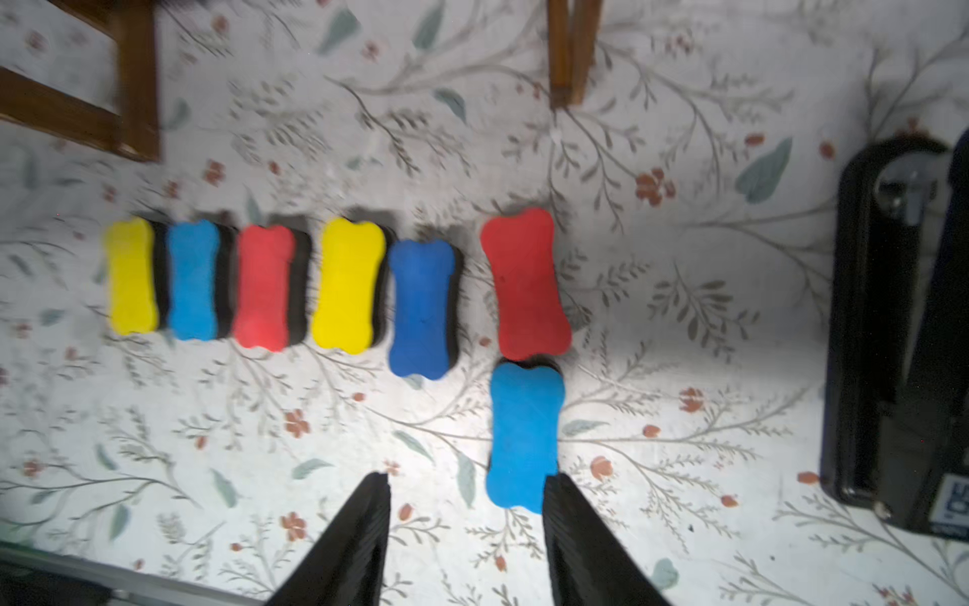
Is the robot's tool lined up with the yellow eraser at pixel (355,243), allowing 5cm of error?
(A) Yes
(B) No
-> B
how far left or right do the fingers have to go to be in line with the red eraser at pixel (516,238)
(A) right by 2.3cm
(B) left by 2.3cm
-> A
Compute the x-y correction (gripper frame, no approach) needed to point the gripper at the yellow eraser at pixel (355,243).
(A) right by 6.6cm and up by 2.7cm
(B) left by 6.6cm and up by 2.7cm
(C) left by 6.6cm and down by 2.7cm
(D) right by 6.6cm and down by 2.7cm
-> B
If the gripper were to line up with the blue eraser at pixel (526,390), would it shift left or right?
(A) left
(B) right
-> B
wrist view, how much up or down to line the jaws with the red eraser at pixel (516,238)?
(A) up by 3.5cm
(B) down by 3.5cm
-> A
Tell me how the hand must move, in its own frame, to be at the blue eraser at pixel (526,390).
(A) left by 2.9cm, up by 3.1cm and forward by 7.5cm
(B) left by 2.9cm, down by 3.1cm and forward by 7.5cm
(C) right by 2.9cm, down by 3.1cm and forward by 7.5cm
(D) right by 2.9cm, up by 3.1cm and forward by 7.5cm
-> C
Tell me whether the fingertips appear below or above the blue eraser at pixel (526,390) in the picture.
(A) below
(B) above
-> A
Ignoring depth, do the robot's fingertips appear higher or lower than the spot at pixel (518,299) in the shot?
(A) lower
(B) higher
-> A
